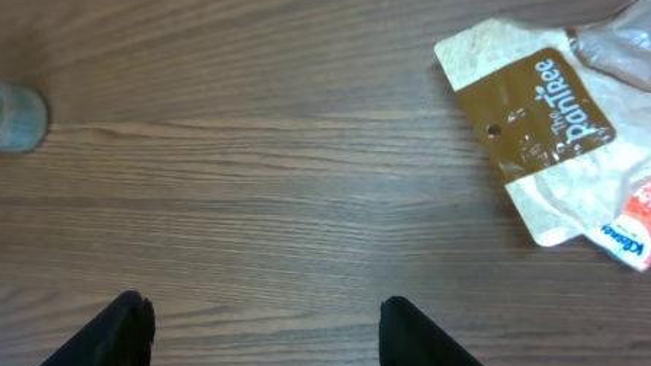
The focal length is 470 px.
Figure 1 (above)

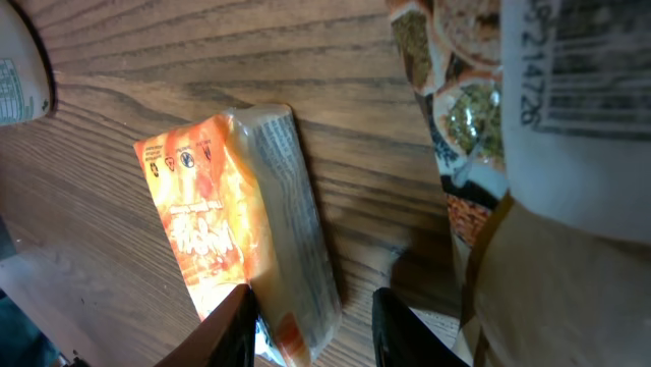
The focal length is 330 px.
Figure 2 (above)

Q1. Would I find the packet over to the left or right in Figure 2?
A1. left

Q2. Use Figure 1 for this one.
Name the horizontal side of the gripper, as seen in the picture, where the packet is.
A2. right

